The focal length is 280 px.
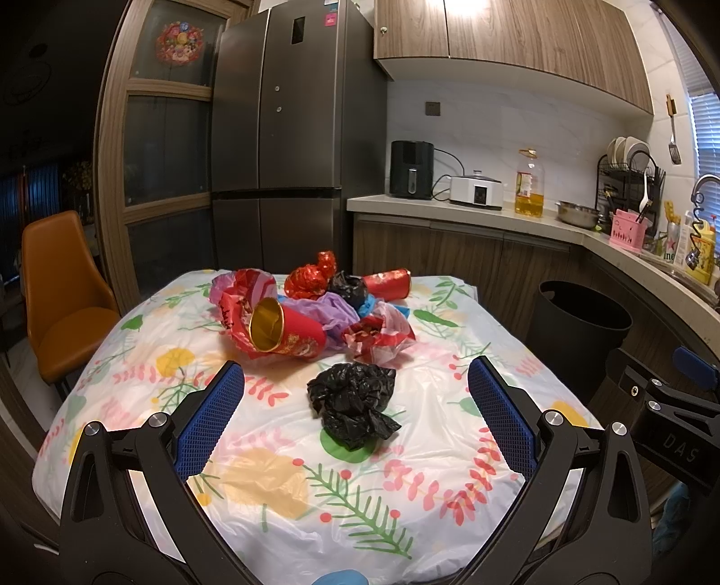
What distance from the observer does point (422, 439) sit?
0.839ft

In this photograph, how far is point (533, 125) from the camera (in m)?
1.129

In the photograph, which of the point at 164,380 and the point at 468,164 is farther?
the point at 468,164

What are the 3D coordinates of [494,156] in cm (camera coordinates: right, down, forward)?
(78.4, -73.9, 129.2)

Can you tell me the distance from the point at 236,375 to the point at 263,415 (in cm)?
19.6

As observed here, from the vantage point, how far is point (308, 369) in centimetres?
34.3

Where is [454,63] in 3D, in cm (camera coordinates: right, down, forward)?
(47.8, -109.2, 94.0)

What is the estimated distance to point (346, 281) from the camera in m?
0.487

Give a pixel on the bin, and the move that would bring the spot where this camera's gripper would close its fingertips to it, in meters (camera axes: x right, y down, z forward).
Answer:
[578,326], offset (0.362, 0.030, 0.207)

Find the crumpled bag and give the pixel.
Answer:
(353,402)

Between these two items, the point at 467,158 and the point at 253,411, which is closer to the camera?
the point at 253,411

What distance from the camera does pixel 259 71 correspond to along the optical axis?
34.99 inches

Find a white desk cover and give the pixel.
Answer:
[279, 477]

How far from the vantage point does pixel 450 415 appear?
0.939 feet

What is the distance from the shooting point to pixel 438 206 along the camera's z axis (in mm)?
983

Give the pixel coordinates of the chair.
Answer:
(59, 293)

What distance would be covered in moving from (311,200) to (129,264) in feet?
2.844

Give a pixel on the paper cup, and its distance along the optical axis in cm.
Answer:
[288, 335], 30.2 cm

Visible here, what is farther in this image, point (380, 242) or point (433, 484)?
point (380, 242)

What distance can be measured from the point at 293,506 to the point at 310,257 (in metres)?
1.016

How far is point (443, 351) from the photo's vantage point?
15.34 inches

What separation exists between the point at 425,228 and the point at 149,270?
1.271 meters
